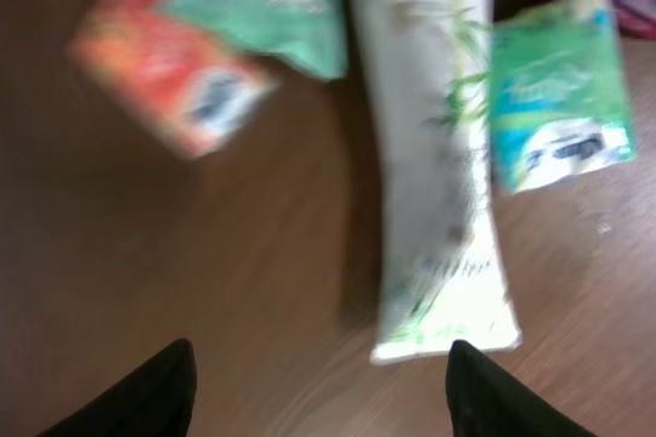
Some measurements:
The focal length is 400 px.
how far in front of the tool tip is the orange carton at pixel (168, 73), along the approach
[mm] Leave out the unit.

131

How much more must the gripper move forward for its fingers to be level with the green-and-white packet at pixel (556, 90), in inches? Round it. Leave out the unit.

4

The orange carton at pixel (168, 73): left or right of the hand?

left

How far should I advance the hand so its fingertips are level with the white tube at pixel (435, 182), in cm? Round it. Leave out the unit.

11

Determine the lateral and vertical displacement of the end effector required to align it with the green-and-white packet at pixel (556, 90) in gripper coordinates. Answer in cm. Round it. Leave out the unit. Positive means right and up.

(10, 5)

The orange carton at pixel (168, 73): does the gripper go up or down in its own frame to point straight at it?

up

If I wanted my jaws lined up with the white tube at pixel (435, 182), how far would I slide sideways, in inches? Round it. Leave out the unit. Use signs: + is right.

2

